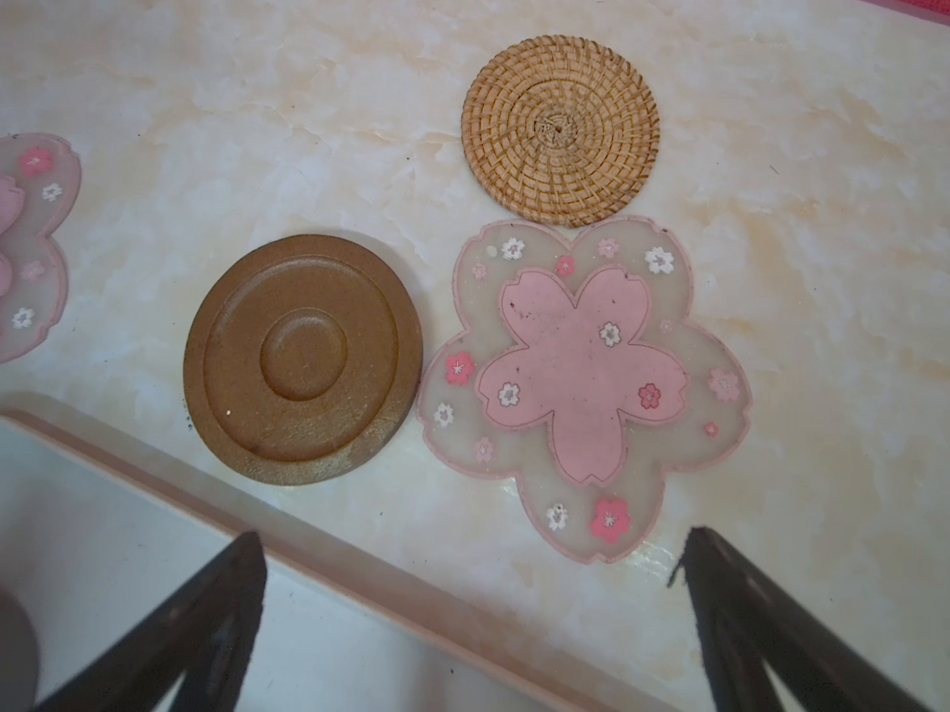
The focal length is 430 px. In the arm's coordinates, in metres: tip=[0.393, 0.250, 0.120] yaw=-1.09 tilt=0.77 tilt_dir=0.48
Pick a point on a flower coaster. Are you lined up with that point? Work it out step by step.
Flower coaster: pixel (582, 393)
Going straight down, the gripper lands at: (471, 510)
Offset right in the image ≈ 0.052 m
Offset up in the image ≈ 0.050 m
Image right, in the arm's axes = (cos(yaw), sin(yaw)) = (cos(-1.09), sin(-1.09)) = (0.462, -0.887)
Image up, in the arm's axes = (-sin(yaw), cos(yaw)) = (0.887, 0.462)
Move = offset right · image right + offset up · image up = 0.052 · (0.462, -0.887) + 0.050 · (0.887, 0.462) = (0.068, -0.023) m
Goal = tip + move = (0.393, 0.250) + (0.068, -0.023) = (0.461, 0.227) m
Length of the move = √(0.068² + (-0.023)²) = 0.072 m
Lined up (within 0.02 m)? 0.072 ≥ 0.02, so no
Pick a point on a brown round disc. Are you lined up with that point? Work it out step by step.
Brown round disc: pixel (302, 352)
Going straight down, the gripper lands at: (471, 510)
Offset right in the image ≈ -0.082 m
Offset up in the image ≈ 0.065 m
Image right, in the arm's axes = (cos(yaw), sin(yaw)) = (cos(-1.09), sin(-1.09)) = (0.462, -0.887)
Image up, in the arm's axes = (-sin(yaw), cos(yaw)) = (0.887, 0.462)
Move = offset right · image right + offset up · image up = -0.082 · (0.462, -0.887) + 0.065 · (0.887, 0.462) = (0.020, 0.103) m
Goal = tip + move = (0.393, 0.250) + (0.020, 0.103) = (0.413, 0.353) m
Length of the move = √(0.020² + 0.103²) = 0.105 m
Lined up (within 0.02 m)? 0.105 ≥ 0.02, so no
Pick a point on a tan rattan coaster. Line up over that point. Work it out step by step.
Tan rattan coaster: pixel (560, 110)
Going straight down, the gripper lands at: (471, 510)
Offset right in the image ≈ 0.047 m
Offset up in the image ≈ 0.194 m
Image right, in the arm's axes = (cos(yaw), sin(yaw)) = (cos(-1.09), sin(-1.09)) = (0.462, -0.887)
Image up, in the arm's axes = (-sin(yaw), cos(yaw)) = (0.887, 0.462)
Move = offset right · image right + offset up · image up = 0.047 · (0.462, -0.887) + 0.194 · (0.887, 0.462) = (0.194, 0.048) m
Goal = tip + move = (0.393, 0.250) + (0.194, 0.048) = (0.587, 0.298) m
Length of the move = √(0.194² + 0.048²) = 0.200 m
Already lined up (within 0.02 m)? 0.200 ≥ 0.02, so no
